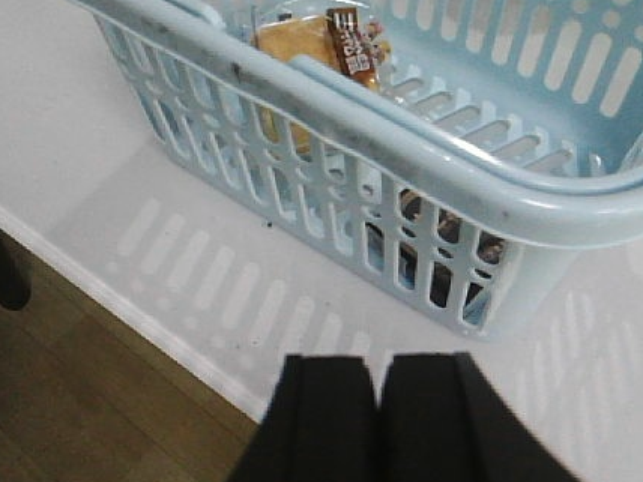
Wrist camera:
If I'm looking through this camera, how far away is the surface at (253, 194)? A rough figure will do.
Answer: Roughly 42 centimeters from the viewpoint.
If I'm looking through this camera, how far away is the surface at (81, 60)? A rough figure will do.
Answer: Roughly 51 centimeters from the viewpoint.
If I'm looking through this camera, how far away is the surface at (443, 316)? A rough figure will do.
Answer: Roughly 39 centimeters from the viewpoint.
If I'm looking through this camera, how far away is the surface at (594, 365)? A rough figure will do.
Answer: Roughly 39 centimeters from the viewpoint.
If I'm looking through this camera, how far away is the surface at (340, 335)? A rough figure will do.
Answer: Roughly 40 centimeters from the viewpoint.
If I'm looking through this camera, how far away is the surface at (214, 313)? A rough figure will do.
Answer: Roughly 41 centimeters from the viewpoint.
